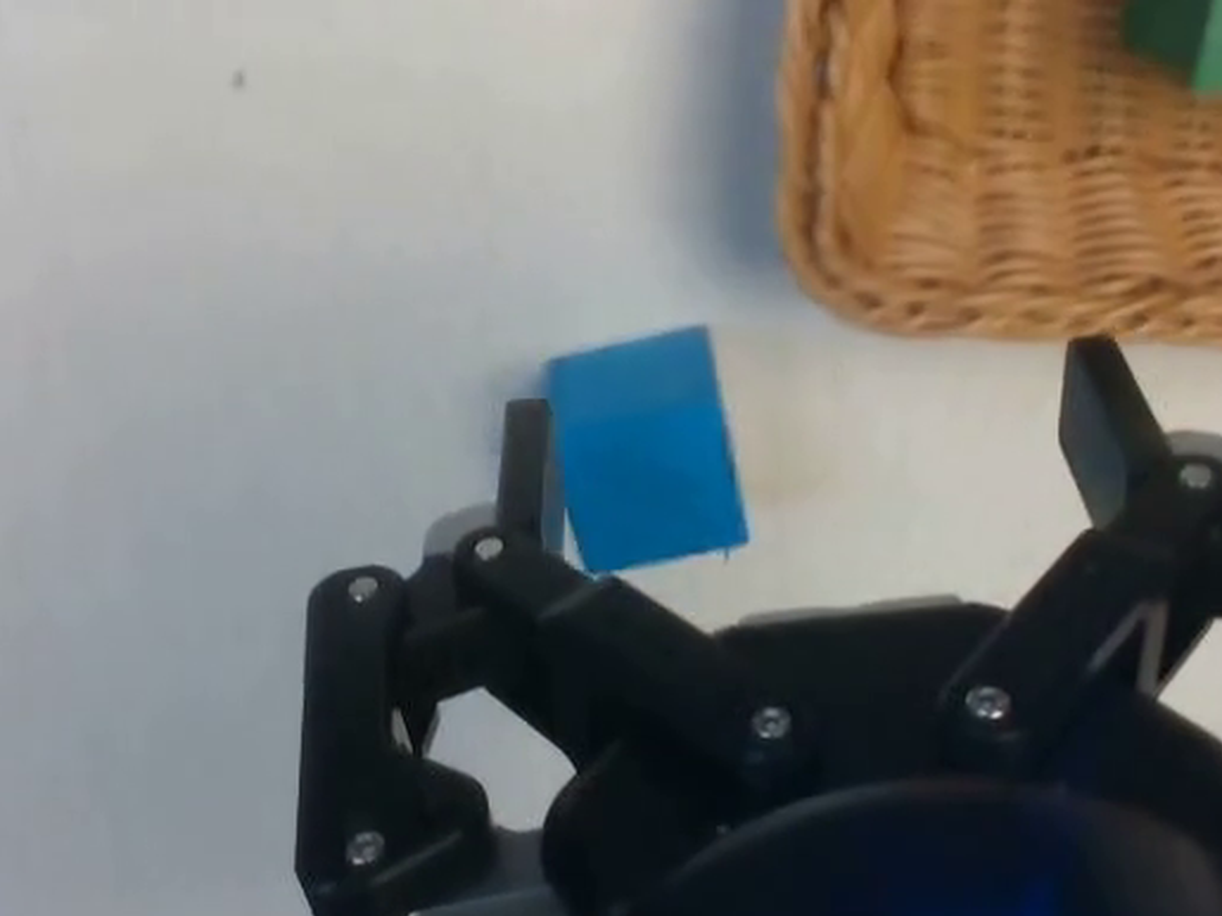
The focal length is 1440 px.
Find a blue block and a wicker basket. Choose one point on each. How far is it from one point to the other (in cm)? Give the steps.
Blue block: pixel (641, 433), depth ≈ 38.8 cm
Wicker basket: pixel (995, 176), depth ≈ 38.6 cm
Offset in the image plane ≈ 11.6 cm
Depth offset = 38.8 - 38.6 = 0.2 cm
Straight-line distance = √(offset in the image plane² + depth offset²) = √(11.6² + 0.2²) = 11.6 cm
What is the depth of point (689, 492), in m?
0.40
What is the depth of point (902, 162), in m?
0.38
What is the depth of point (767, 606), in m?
0.48
